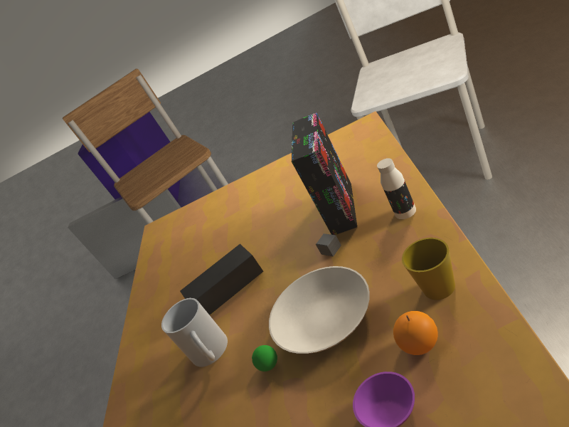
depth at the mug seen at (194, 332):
89.1 centimeters
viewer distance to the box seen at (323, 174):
97.8 centimeters
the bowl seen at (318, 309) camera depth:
91.6 centimeters
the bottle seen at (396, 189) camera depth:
96.3 centimeters
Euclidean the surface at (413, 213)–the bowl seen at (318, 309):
27.0 centimeters
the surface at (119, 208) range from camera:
255.4 centimeters
